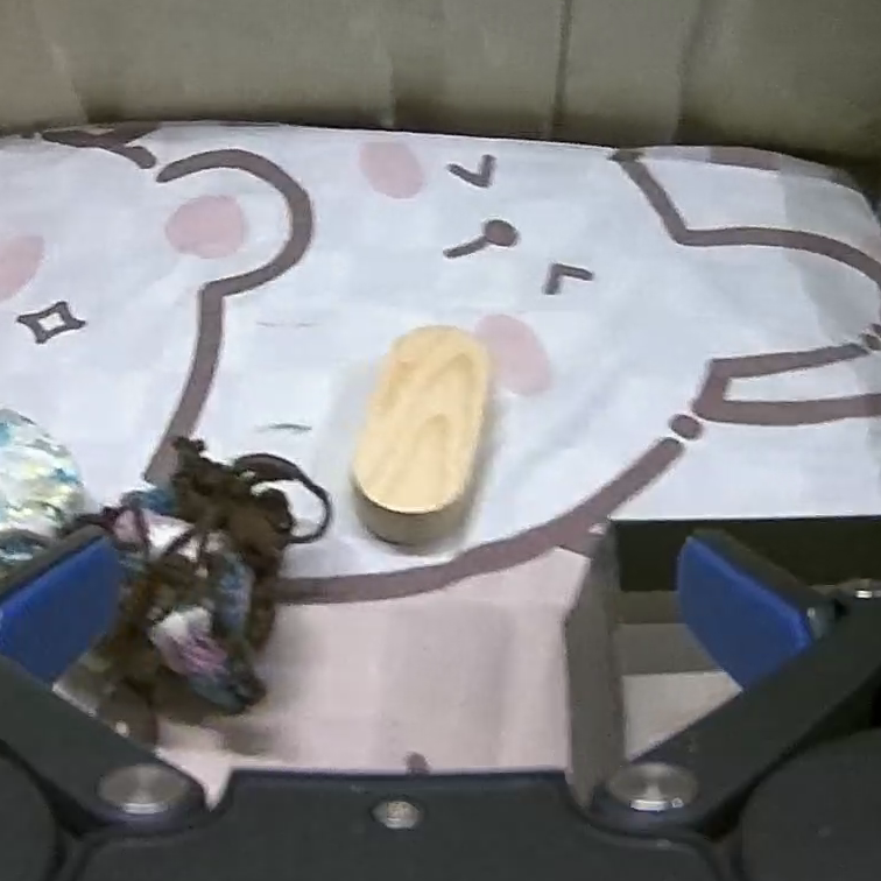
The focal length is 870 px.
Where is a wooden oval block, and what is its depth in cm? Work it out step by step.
Location: (416, 455)
Opposite edges: (366, 421), (479, 449)
Span in pixels = sqrt((479 - 366)^2 + (449 - 421)^2) = 116 px
Actual span: about 4.4 cm
Depth = focal length * actual span / span in pixels = 870 * 4.4 / 116 = 33.0 cm
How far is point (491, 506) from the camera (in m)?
0.326
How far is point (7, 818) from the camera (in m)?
0.048
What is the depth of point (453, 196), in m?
0.447
